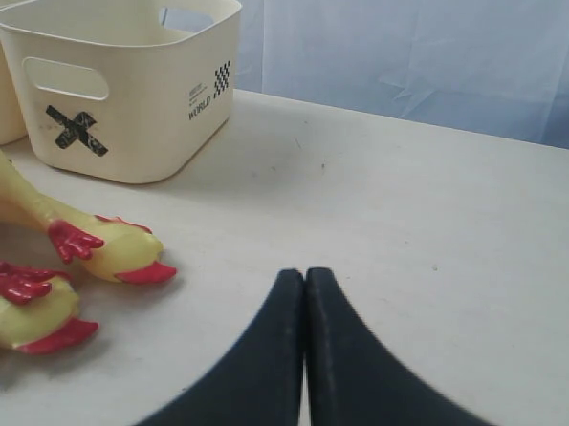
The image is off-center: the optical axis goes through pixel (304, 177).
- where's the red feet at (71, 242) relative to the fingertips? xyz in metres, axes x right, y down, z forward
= (-0.151, 0.010, 0.188)
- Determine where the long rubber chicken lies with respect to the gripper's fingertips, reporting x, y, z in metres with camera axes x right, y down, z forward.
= (-0.131, 0.019, 0.210)
